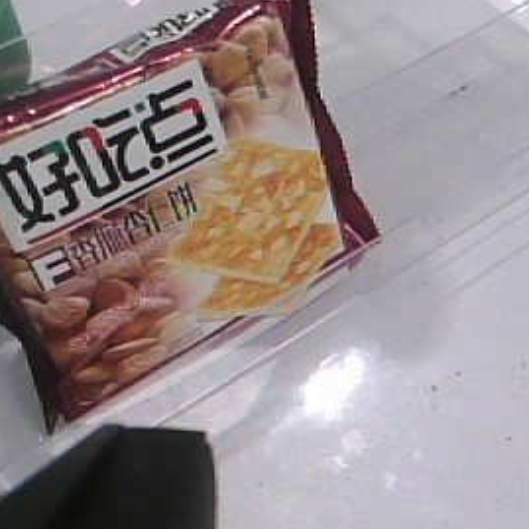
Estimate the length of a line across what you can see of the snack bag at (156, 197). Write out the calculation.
Physical size ~ 11.4 cm
Endpoints: (91, 57), (223, 340)
Size in pixels = sqrt((223 - 91)**2 + (340 - 57)**2) = 312 px
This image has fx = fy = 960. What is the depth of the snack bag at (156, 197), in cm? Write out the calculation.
Distance from the camera = focal length * physical size / size in pixels = 960 * 11.4 / 312 = 35.1 cm
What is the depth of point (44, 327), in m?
0.325
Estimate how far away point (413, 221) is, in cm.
43.9
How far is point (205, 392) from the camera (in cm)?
38.0
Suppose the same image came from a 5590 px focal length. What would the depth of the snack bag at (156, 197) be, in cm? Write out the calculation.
Distance from the camera = focal length * physical size / size in pixels = 5590 * 11.4 / 312 = 204.2 cm
